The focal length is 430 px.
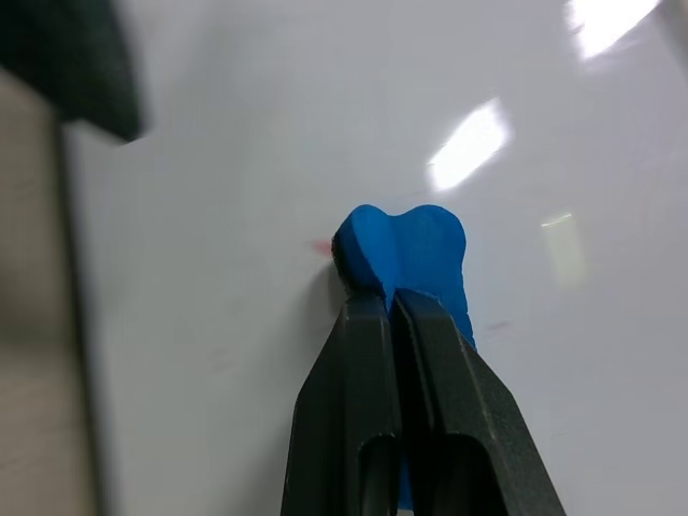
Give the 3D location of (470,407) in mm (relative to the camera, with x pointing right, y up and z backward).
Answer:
(19, -22, -61)

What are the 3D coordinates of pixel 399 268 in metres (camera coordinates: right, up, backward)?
(0.015, -0.003, -0.108)

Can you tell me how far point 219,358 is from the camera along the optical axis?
4.14 inches

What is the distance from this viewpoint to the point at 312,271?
116 mm

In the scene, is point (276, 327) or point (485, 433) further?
point (276, 327)

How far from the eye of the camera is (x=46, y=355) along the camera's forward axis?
10.5 centimetres

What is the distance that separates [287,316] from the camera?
0.11 meters

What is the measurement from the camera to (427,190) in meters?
0.13

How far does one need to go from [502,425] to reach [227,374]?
6.7 centimetres

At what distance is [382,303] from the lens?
87mm

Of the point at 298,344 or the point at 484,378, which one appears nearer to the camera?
the point at 484,378

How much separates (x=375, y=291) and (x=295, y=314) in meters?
0.03

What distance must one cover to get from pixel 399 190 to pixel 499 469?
0.289 feet

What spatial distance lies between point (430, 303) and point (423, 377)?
0.80 inches

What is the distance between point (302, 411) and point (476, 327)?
0.236ft

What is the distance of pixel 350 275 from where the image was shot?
0.340 ft

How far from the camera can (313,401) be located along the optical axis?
0.06 metres

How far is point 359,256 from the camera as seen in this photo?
0.334 ft

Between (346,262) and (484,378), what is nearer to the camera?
(484,378)

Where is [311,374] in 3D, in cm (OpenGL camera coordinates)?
(-0.4, -1.9, -6.9)
